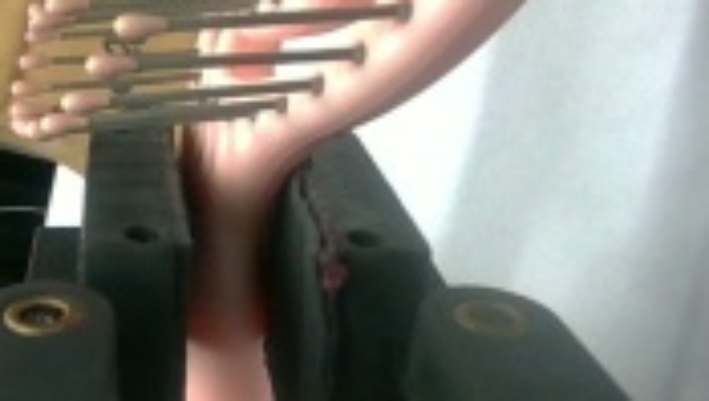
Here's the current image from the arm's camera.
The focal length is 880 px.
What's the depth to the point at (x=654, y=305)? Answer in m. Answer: about 0.114 meters
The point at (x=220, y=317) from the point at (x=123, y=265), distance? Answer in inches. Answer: about 1.0 inches
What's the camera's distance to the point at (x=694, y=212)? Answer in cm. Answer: about 11.3 centimeters
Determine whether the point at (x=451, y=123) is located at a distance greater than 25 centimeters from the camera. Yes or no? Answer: no
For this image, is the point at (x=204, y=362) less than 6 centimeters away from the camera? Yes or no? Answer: no
